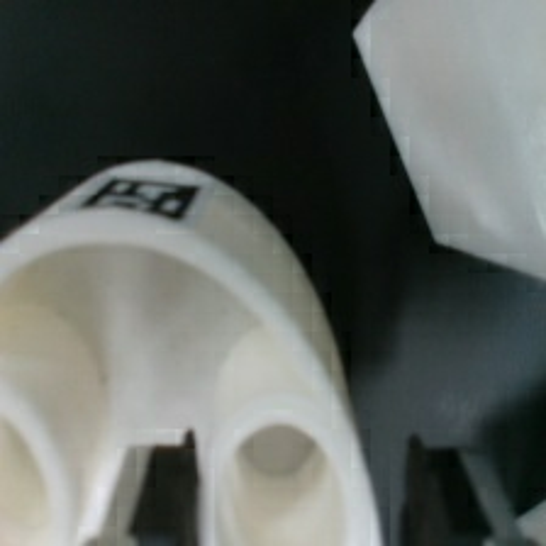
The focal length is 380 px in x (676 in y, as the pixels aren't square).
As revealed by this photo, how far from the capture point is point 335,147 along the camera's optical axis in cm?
9.3

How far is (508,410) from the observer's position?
0.10 metres

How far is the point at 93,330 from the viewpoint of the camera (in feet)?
0.29

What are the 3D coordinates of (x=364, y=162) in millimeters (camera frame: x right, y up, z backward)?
(21, 15, -93)

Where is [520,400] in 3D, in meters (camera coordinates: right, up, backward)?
(0.065, -0.020, -0.104)

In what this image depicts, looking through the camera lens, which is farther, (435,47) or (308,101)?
(308,101)

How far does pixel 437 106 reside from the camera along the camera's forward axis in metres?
0.07

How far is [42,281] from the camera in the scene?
0.274 ft

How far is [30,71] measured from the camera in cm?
9.0

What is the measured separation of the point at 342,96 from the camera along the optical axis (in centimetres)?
9.1

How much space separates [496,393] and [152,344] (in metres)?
0.09

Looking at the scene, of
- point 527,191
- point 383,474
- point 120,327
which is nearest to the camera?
point 527,191

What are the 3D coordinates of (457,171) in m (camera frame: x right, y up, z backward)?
(0.035, 0.011, -0.076)

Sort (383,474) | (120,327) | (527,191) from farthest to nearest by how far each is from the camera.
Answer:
(383,474) → (120,327) → (527,191)

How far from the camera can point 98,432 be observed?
90 mm

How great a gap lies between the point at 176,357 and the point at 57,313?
0.03 meters

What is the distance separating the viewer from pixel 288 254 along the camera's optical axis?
96 millimetres

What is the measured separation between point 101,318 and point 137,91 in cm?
3.1

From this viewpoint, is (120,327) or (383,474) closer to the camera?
(120,327)

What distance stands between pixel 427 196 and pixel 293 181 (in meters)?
0.03

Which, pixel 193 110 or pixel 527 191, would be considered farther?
pixel 193 110
